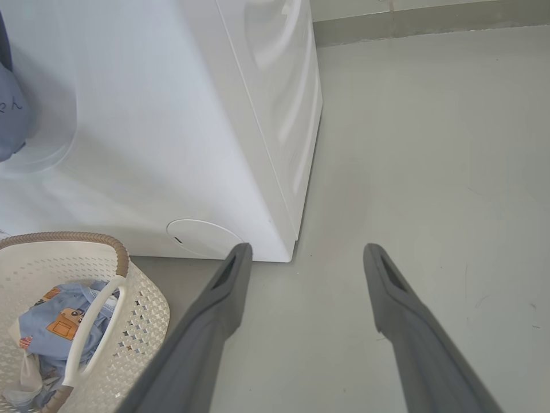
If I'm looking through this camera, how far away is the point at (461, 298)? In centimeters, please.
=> 32.4 cm.
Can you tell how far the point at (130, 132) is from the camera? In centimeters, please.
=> 25.1 cm.
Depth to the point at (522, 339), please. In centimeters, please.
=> 28.2 cm.
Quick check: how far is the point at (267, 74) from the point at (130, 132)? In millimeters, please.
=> 144 mm.
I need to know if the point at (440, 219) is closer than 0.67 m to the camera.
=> Yes.
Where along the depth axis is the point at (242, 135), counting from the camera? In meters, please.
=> 0.245 m.
